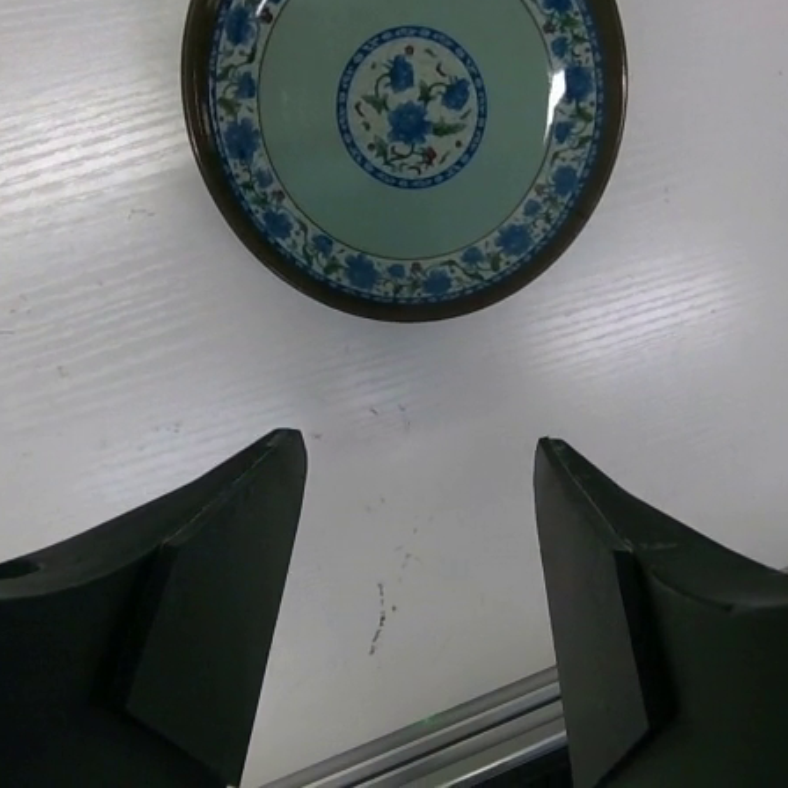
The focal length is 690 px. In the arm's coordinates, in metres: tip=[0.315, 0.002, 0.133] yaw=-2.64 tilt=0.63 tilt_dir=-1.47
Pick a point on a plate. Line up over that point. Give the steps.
Plate: pixel (403, 109)
Going straight down, the gripper lands at: (339, 319)
Offset right in the picture ≈ 0.024 m
Offset up in the picture ≈ 0.075 m
Picture right, in the arm's axes = (cos(yaw), sin(yaw)) = (cos(-2.64), sin(-2.64)) = (-0.877, -0.481)
Picture up, in the arm's axes = (-sin(yaw), cos(yaw)) = (0.481, -0.877)
Move = offset right × picture right + offset up × picture up = 0.024 × (-0.877, -0.481) + 0.075 × (0.481, -0.877) = (0.015, -0.077) m
New position = tip + move = (0.315, 0.002) + (0.015, -0.077) = (0.330, -0.075) m
Length of the move = √(0.015² + (-0.077)²) = 0.078 m
Lined up before moving (within 0.02 m)? 0.078 ≥ 0.02, so no
